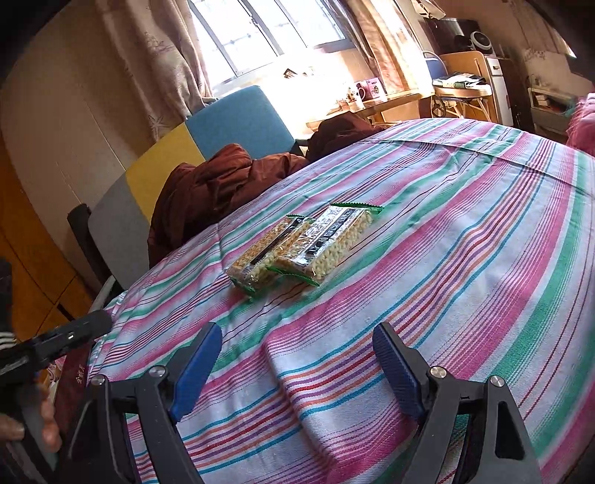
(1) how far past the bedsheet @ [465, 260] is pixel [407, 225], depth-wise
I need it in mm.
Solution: 57 mm
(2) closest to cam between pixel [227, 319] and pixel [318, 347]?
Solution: pixel [318, 347]
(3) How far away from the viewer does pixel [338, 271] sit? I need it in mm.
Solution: 178 mm
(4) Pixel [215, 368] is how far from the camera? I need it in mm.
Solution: 157 mm
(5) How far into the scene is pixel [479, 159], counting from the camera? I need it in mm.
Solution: 198 mm
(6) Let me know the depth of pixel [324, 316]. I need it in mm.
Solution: 149 mm
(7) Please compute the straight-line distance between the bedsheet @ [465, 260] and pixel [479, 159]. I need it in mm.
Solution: 192 mm
